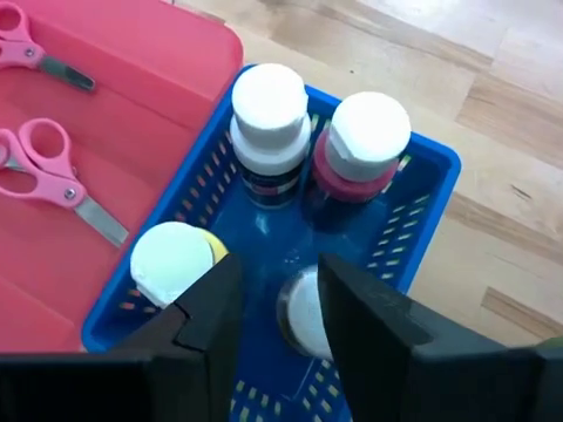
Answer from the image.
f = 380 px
Roughly how much farther back than the blue tray at (428,176) is pixel (309,235)? Give it in millimeters. No need to be exact.
Along the optical axis, pixel (309,235) is offset behind the blue tray at (428,176) by 41 millimeters.
Depth-wise, which is further back, pixel (333,232) or pixel (348,109)?
From the camera's viewpoint, the farther of pixel (333,232) and pixel (348,109) is pixel (333,232).
Check which of pixel (59,69) and pixel (46,331) is farther from the camera.
Of the pair pixel (59,69) and pixel (46,331), the one farther out is pixel (59,69).
At what distance from the camera does pixel (413,45) appear? Give it in millimeters. No need to be exact.
Pixel (413,45) is at a depth of 267 millimeters.
Say the depth of pixel (73,231). Give it in millimeters. No need to be exact.
Pixel (73,231) appears at a camera distance of 229 millimeters.
